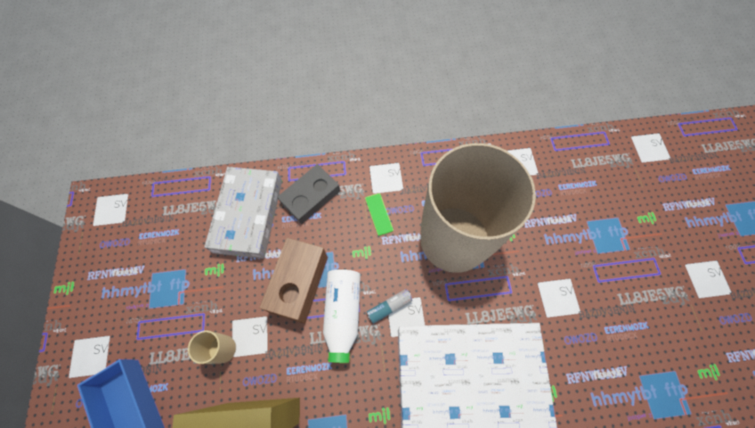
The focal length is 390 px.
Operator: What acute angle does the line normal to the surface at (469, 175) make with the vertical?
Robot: Around 89 deg
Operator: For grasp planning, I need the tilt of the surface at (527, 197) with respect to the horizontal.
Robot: Around 90 deg
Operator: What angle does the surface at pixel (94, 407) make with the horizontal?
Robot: Around 90 deg
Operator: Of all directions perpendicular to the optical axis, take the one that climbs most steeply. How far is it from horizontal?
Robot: Around 22 deg
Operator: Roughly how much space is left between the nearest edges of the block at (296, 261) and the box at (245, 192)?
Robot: Around 4.0 cm
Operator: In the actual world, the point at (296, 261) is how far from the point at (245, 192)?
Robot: Around 15.9 cm
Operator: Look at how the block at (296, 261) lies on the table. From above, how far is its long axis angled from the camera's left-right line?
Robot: Around 74 deg
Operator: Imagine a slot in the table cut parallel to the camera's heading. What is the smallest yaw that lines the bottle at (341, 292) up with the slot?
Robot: Around 4 deg
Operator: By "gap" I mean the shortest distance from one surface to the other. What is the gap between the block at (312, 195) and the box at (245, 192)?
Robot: Around 0.5 cm
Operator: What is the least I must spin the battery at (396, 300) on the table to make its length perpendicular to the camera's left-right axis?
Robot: Around 63 deg
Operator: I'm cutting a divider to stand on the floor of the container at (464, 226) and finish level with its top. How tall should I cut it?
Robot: Around 19.0 cm
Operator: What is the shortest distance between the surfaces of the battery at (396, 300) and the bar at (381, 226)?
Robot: Around 9.9 cm
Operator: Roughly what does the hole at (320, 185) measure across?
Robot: Around 2.4 cm
